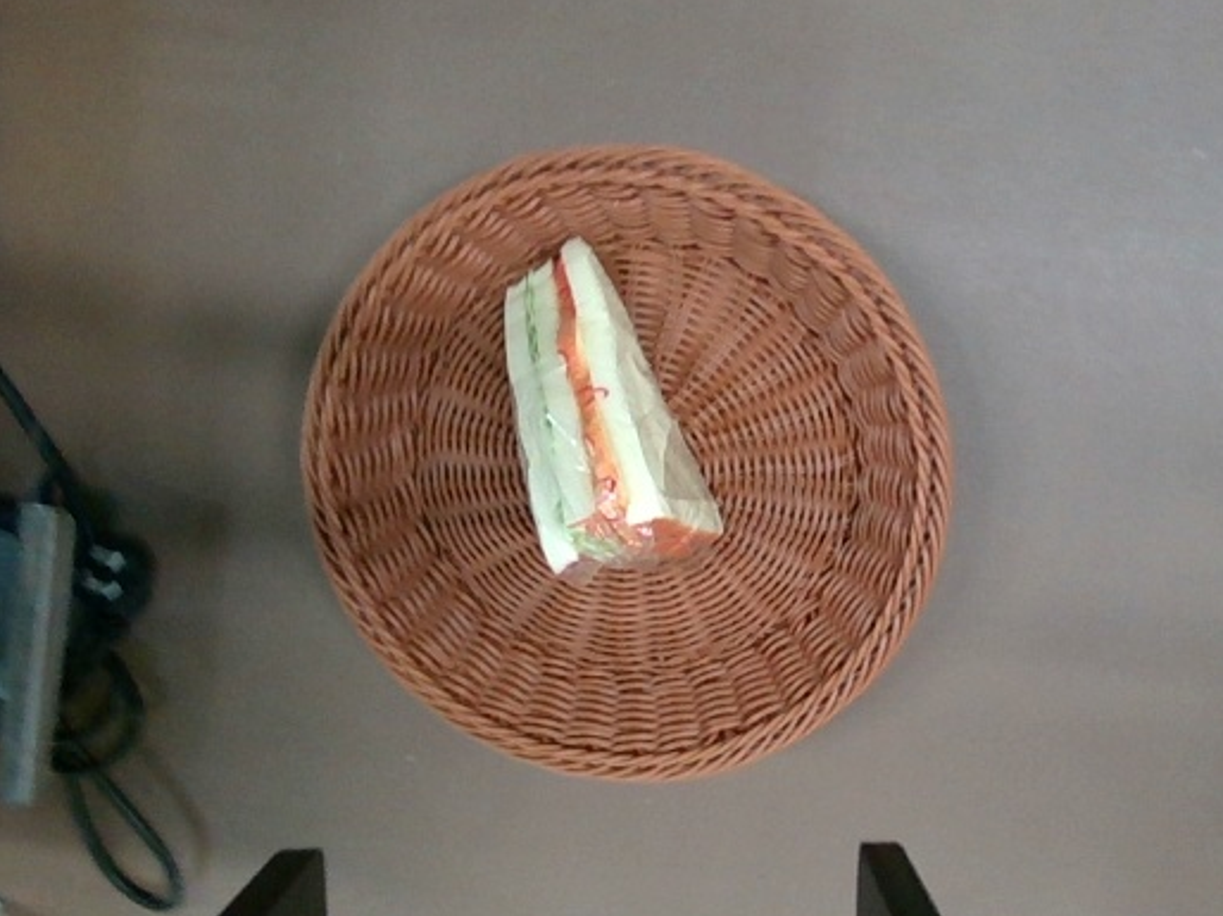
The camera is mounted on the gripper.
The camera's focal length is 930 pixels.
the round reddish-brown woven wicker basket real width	291mm
